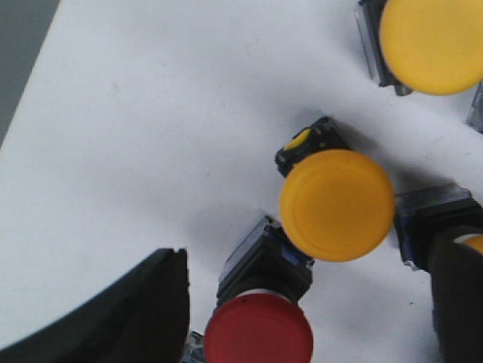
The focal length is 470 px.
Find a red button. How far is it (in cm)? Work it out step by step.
Location: (257, 340)
Edges: (204, 343), (312, 343)
Size in the image = 312 - 204 = 108 px
Real size: about 3.8 cm
Depth = focal length * real size / size in the image = 470 * 3.8 / 108 = 16.5 cm
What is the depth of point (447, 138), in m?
0.229
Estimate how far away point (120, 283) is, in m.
0.092
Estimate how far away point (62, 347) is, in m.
0.069
